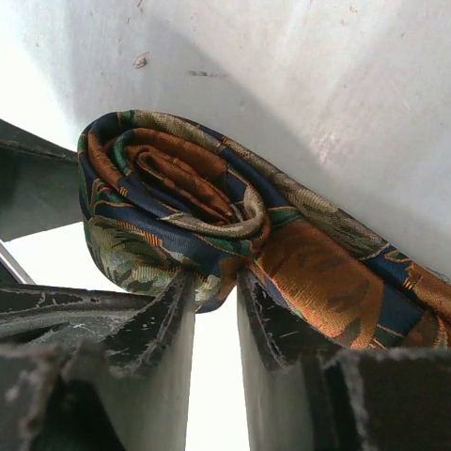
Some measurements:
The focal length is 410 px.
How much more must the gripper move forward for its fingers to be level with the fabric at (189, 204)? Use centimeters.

Approximately 1.3 cm

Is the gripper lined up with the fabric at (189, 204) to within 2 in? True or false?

True

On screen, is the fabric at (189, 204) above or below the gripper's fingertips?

Above

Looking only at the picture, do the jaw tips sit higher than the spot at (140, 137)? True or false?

False

